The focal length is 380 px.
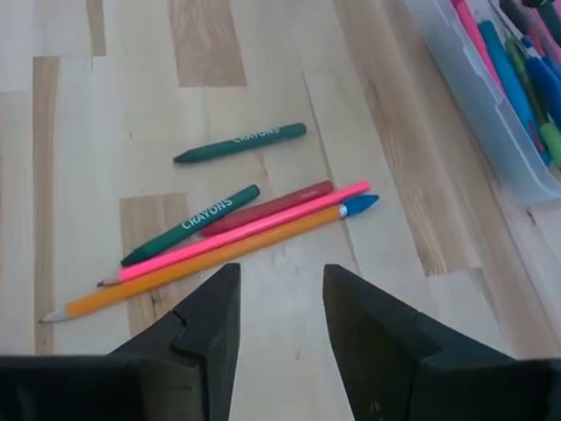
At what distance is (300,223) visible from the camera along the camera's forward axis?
22.6 centimetres

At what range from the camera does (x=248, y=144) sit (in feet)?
0.781

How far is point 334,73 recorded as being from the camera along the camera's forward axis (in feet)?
0.936

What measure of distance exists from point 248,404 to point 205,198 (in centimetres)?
11.3

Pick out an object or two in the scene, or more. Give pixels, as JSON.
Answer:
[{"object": "orange pencil", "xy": [212, 263]}]

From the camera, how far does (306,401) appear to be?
197mm

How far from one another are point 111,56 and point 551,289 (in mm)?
330

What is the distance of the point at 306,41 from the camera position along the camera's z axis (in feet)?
0.950

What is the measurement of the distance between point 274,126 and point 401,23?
0.535ft

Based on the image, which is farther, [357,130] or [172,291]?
[357,130]

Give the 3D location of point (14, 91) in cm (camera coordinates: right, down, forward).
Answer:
(-15.8, -7.1, 21.0)

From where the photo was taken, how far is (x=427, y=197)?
10.52 inches

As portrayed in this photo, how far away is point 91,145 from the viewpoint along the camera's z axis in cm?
21.2

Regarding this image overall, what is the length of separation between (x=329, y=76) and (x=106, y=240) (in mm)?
193

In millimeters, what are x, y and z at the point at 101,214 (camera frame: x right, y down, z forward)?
(-99, 2, 200)

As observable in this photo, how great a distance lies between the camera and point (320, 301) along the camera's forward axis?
0.717 feet

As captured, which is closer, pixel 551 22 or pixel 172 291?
pixel 172 291

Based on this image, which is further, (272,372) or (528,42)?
(528,42)
